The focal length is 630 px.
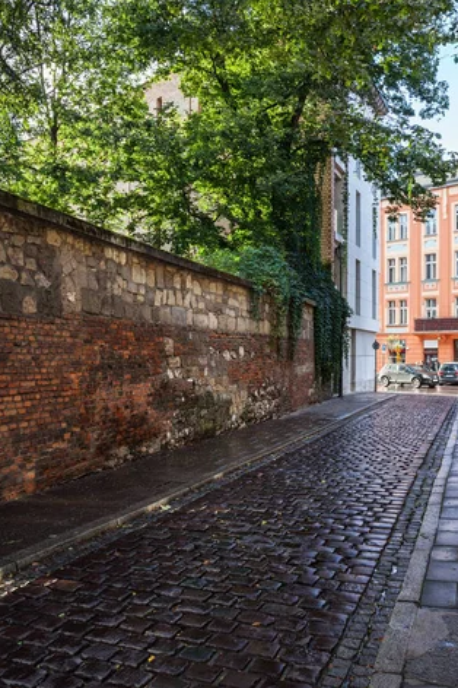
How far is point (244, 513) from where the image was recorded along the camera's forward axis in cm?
657

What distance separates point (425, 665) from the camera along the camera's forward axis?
3308 mm

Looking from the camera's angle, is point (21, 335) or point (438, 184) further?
point (438, 184)

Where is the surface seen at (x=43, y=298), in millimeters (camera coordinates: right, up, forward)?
(-2146, 522, 7332)

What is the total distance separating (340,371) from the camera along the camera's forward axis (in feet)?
82.1

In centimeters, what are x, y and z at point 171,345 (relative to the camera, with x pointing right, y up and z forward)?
(-97, -2, 1065)

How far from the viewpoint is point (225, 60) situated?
62.6 ft

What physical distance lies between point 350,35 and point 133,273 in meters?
4.42

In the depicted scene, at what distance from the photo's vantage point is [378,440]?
12.4m

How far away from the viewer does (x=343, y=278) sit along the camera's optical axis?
99.4ft

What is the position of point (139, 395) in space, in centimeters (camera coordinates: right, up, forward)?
(-134, -77, 950)

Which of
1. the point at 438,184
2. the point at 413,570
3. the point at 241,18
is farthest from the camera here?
the point at 438,184

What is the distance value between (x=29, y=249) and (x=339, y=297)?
59.2 feet

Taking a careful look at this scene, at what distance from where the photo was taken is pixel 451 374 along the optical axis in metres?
41.6

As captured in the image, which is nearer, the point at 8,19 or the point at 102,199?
the point at 8,19

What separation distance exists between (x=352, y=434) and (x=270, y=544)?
8221mm

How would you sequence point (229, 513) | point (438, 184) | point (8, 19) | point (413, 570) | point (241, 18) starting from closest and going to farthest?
point (413, 570), point (229, 513), point (8, 19), point (241, 18), point (438, 184)

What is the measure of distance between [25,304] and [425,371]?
38.2 meters

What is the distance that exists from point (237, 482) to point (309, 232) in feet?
48.3

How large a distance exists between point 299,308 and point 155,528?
42.4 feet

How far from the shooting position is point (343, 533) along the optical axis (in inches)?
229

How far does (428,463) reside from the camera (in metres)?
9.71

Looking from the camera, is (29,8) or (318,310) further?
(318,310)
